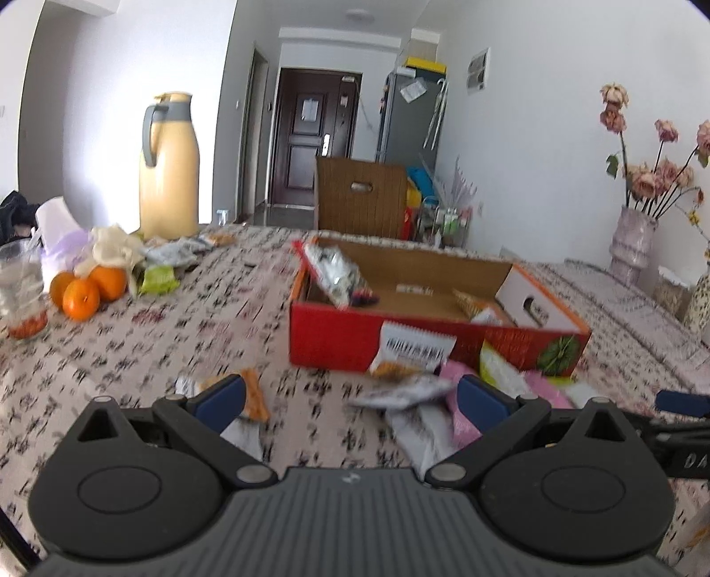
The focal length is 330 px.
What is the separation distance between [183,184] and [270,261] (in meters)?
0.263

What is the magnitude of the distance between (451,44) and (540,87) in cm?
187.8

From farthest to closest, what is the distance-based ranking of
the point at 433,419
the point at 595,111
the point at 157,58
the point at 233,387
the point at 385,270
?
the point at 157,58 > the point at 595,111 > the point at 385,270 > the point at 433,419 > the point at 233,387

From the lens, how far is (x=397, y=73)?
2634 mm

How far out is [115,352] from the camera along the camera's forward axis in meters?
0.280

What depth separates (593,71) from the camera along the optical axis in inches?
32.56

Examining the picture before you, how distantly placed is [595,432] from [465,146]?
104.22 inches

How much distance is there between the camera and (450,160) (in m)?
2.618

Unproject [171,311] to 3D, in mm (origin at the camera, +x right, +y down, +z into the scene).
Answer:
(-225, 20, 371)

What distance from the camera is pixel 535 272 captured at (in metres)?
0.743

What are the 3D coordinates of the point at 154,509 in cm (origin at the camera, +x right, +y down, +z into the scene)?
(-3.5, 3.8, 4.2)

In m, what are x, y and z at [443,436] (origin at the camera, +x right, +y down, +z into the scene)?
(0.066, 0.103, 0.221)

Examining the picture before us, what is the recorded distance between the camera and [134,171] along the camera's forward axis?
2409mm

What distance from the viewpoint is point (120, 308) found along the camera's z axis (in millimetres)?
357

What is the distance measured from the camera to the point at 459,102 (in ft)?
7.815

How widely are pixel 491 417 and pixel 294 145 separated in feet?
16.421

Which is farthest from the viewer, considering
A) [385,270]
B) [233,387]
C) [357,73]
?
[357,73]

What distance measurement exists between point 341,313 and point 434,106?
10.495ft

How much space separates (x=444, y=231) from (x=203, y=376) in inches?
79.79

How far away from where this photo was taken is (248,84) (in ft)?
9.482

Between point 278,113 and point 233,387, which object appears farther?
point 278,113

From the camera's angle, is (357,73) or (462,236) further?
(357,73)
